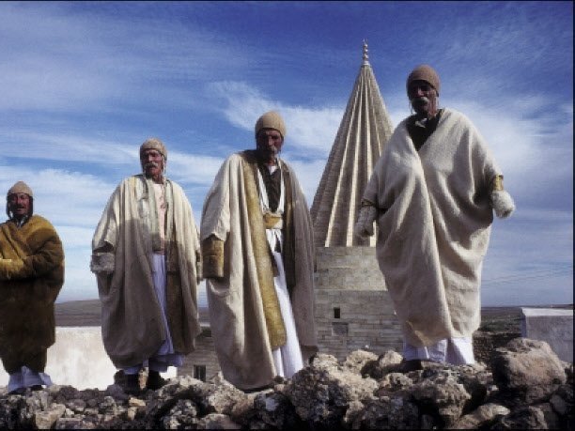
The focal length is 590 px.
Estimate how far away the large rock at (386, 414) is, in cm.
255.6
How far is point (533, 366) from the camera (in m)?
2.615
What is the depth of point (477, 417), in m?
2.500
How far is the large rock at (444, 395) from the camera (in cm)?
252.1
